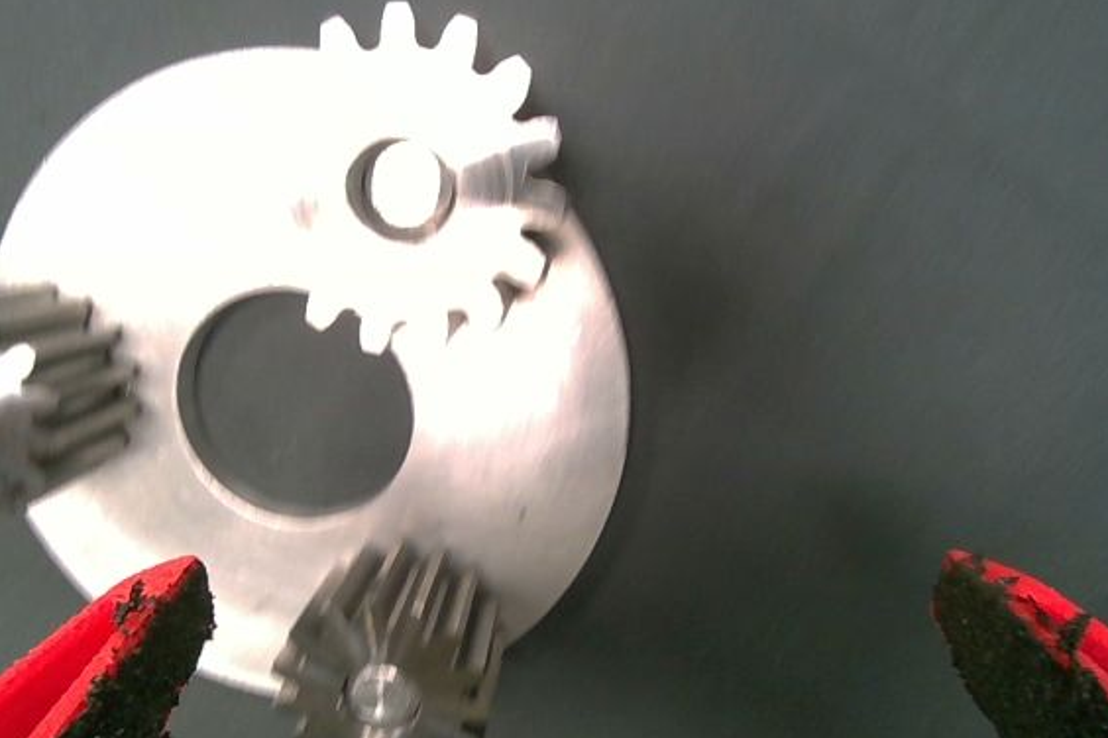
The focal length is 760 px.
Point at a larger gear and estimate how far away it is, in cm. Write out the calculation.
Position in the image: (419, 218)
Endpoints: (415, 328), (456, 17)
Apparent size = √((456 - 415)² + (328 - 17)²) = 314 px
Physical size ≈ 5.5 cm
Distance from the camera = focal length · physical size / apparent size = 760 · 5.5 / 314 = 13.3 cm
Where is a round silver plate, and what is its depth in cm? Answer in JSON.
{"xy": [158, 214], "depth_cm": 14.3}
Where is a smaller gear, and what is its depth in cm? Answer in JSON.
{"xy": [389, 662], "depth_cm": 13.1}
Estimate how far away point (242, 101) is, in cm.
13.6
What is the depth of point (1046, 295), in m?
0.136
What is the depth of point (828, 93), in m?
0.133
